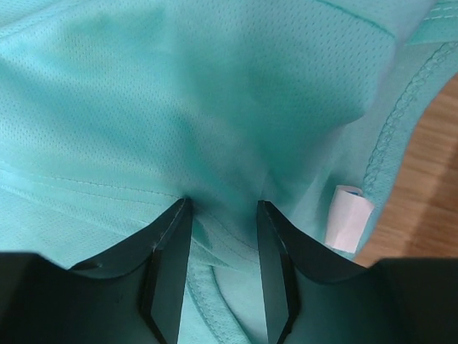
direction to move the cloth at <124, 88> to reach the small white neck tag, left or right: right
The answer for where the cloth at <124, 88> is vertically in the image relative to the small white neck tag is up.
